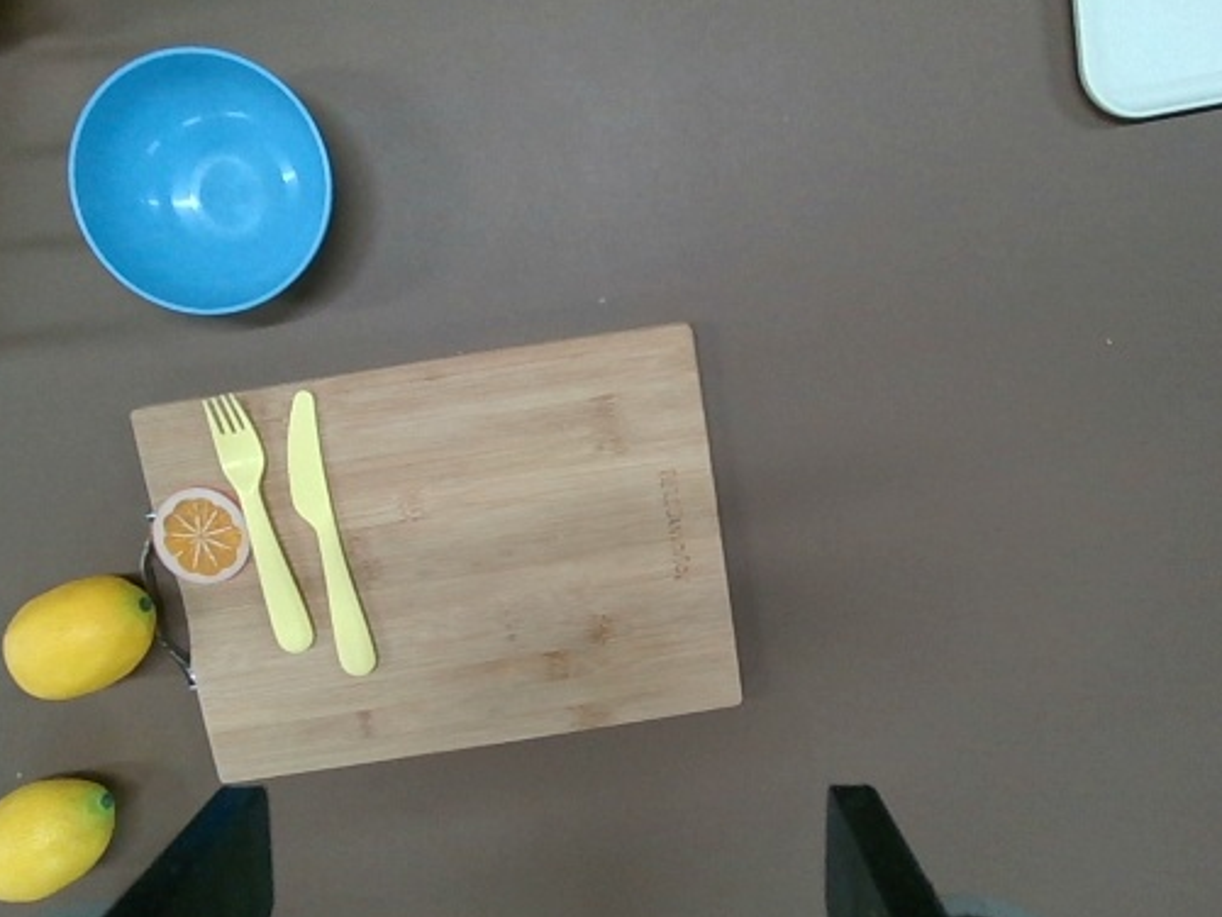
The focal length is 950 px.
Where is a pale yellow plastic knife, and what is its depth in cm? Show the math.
Pixel: (306, 469)
Edge pixels: (292, 405), (358, 673)
Size in the image = sqrt((358 - 292)**2 + (673 - 405)**2) = 276 px
Actual size ~ 16.5 cm
Depth = focal length * actual size / size in the image = 950 * 16.5 / 276 = 56.8 cm
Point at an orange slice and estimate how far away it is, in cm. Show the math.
Pixel: (198, 525)
Edge pixels: (152, 536), (247, 536)
Size in the image = 247 - 152 = 95 px
Actual size ~ 5.6 cm
Depth = focal length * actual size / size in the image = 950 * 5.6 / 95 = 56.0 cm
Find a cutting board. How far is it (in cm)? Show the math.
Pixel: (523, 493)
Edge pixels: (184, 594), (715, 514)
Size in the image = sqrt((715 - 184)**2 + (594 - 514)**2) = 537 px
Actual size ~ 32.0 cm
Depth = focal length * actual size / size in the image = 950 * 32.0 / 537 = 56.6 cm
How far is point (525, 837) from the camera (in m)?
0.61
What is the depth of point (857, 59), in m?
0.54
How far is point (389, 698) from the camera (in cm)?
57.7
